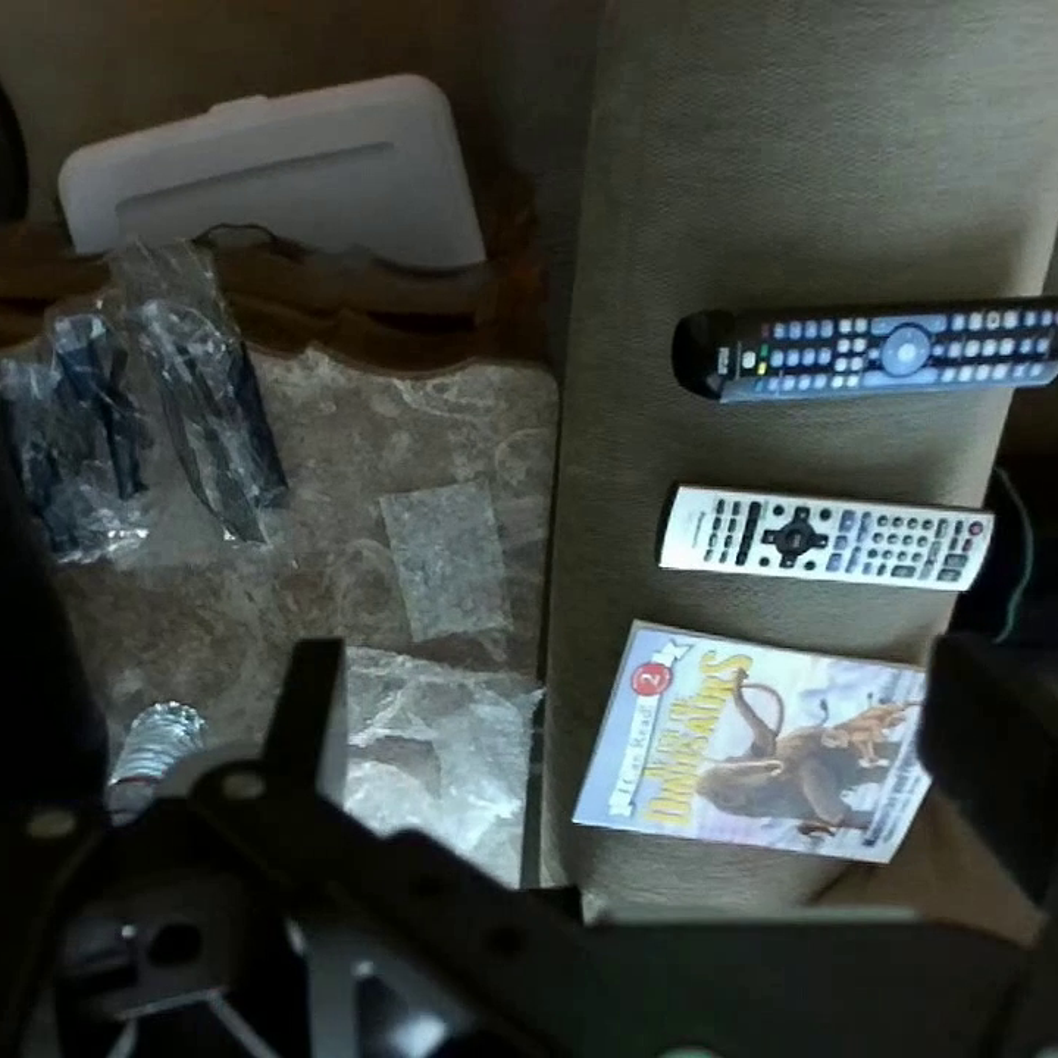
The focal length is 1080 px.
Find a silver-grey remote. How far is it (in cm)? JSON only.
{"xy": [825, 538], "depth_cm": 61.5}
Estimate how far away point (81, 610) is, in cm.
83.7
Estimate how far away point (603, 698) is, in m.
0.693
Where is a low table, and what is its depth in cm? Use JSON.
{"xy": [316, 426], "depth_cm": 76.4}
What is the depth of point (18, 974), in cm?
8.7
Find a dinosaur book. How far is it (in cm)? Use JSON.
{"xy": [764, 742], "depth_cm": 69.1}
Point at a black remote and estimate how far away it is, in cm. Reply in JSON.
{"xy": [882, 350], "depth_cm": 56.1}
